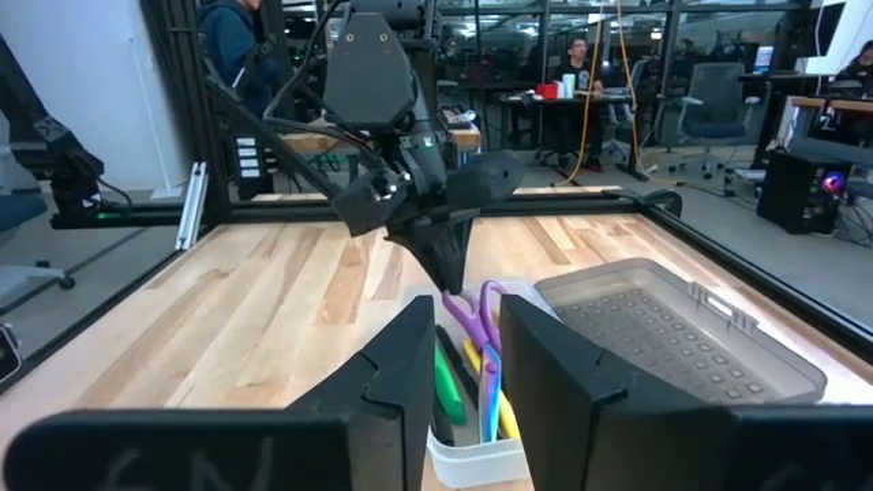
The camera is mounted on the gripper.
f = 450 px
Taken left-right from the claw, the green pen at <444, 381> is located 0.2 inches left.
The gripper's remaining advance to be level with the green pen at <444, 381> is 7.9 inches.
In the wrist view, the vertical jog that puts the tool tip in line with the green pen at <444, 381> is 6.7 inches down.
